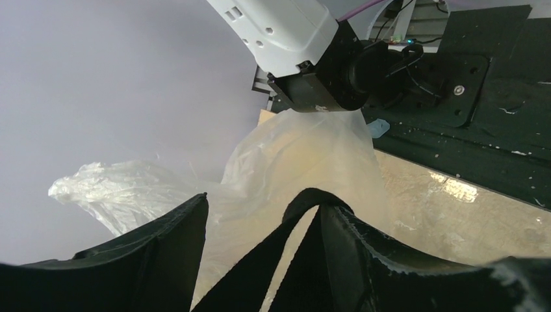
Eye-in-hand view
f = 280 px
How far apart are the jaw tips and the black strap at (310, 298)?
roughly 5.1 centimeters

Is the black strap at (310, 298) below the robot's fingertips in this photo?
yes

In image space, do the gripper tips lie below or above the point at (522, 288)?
above

